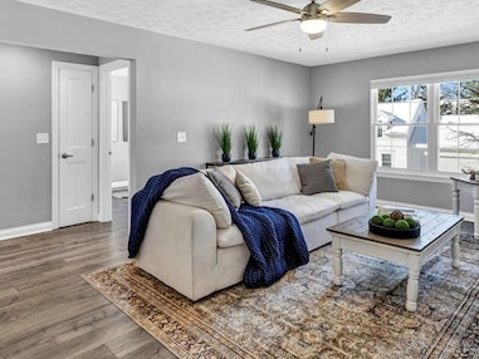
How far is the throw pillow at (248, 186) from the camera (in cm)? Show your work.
Edge pixels: (237, 170), (256, 206)
Real size ≈ 39.1 cm
Size in pixels = √((256 − 237)² + (206 − 170)²) = 41 px
Focal length ≈ 370 px
Depth = focal length × real size / size in pixels = 370 × 39.1 / 41 = 352.9 cm
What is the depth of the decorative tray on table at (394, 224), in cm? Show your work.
Edge pixels: (367, 222), (421, 226)
Real size ≈ 40.3 cm
Size in pixels = √((421 − 367)² + (226 − 222)²) = 54 px
Depth = focal length × real size / size in pixels = 370 × 40.3 / 54 = 276.1 cm
